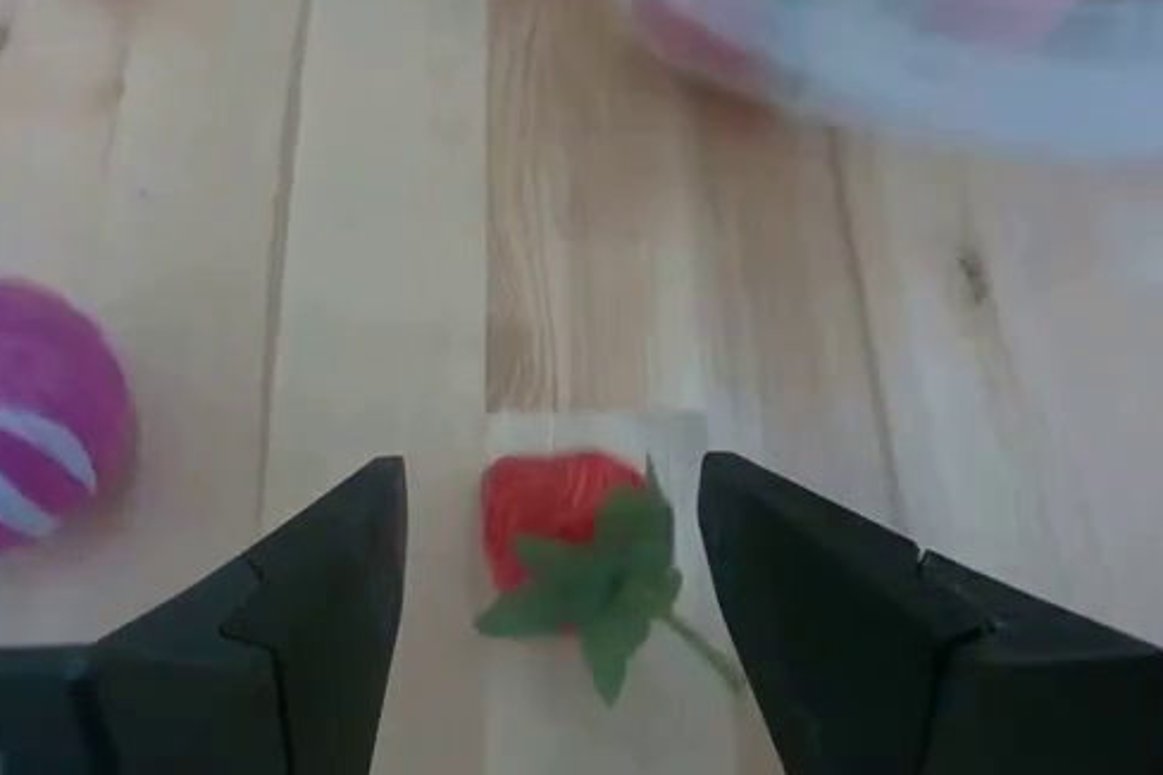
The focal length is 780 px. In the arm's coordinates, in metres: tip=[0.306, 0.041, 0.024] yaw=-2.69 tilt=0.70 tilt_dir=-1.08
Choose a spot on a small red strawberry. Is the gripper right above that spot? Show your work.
Small red strawberry: at (556, 521)
Spot straight below the gripper: (555, 493)
Error right in the picture: about 0.000 m
Error up in the picture: about -0.004 m
Picture right, in the arm's axes = (cos(yaw), sin(yaw)) = (cos(-2.69), sin(-2.69)) = (-0.900, -0.436)
Picture up, in the arm's axes = (-sin(yaw), cos(yaw)) = (0.436, -0.900)
Move = error right * picture right + error up * picture up = 0.000 * (-0.900, -0.436) + (-0.004) * (0.436, -0.900) = (-0.002, 0.004) m
Goal = tip + move = (0.306, 0.041) + (-0.002, 0.004) = (0.304, 0.045) m
Distance to move = sqrt((-0.002)^2 + 0.004^2) = 0.004 m
Lined up (within 0.02 m)? 0.004 < 0.02, so yes
